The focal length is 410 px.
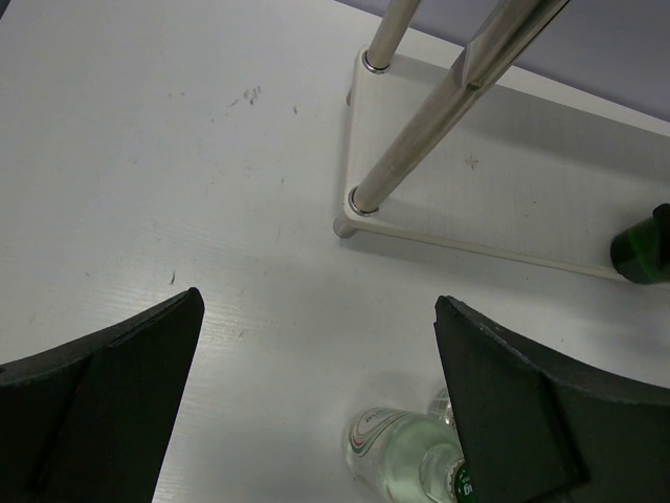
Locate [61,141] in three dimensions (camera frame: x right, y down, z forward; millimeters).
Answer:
(-250, -103, 372)

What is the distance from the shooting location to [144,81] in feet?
1.341

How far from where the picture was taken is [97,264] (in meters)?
0.353

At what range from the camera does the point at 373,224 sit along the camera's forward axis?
0.362m

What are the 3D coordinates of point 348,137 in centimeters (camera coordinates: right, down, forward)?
(1.4, -10.9, 38.3)

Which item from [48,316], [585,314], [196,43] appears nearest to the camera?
[48,316]

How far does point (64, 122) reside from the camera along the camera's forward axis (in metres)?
0.377

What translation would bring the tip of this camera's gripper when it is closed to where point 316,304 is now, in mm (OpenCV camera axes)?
(-10, 31, 246)

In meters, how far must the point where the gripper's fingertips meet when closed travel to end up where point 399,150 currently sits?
0.164

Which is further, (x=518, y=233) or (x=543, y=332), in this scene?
(x=543, y=332)

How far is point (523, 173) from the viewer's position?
42.7 centimetres

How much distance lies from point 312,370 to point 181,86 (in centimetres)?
31.4

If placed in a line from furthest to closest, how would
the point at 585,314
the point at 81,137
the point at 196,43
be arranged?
the point at 585,314 > the point at 196,43 > the point at 81,137

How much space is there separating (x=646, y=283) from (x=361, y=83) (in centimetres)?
35.1

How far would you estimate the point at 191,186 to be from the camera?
1.291 feet

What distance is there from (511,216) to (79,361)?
15.81 inches

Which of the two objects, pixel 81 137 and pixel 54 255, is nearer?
pixel 54 255

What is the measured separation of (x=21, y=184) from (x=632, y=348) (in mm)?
666

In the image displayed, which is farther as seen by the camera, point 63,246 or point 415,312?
point 415,312

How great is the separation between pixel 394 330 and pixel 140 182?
0.923 feet

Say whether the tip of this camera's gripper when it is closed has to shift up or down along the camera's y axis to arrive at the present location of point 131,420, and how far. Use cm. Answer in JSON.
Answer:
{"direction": "down", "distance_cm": 2.3}

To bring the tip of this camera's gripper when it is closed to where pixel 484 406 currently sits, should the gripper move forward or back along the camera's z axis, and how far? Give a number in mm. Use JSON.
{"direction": "back", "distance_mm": 49}

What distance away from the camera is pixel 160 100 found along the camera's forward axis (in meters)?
0.408

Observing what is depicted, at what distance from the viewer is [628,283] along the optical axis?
50.8cm

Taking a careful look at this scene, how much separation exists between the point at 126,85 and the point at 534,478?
0.458 meters

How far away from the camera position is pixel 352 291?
408 mm

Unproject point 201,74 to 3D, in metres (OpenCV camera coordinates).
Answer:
(-0.138, -0.188, 0.427)
